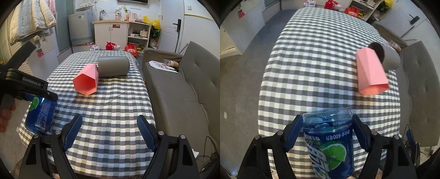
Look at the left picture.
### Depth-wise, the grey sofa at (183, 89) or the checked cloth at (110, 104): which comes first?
The closer one is the checked cloth.

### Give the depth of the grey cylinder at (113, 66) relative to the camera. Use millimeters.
Its depth is about 255mm.

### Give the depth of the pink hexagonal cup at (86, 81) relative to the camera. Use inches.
Roughly 8.3in from the viewpoint.

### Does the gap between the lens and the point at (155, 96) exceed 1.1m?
no

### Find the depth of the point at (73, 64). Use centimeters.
Around 38.0cm.

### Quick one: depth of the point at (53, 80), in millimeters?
The point at (53, 80) sits about 295mm away.

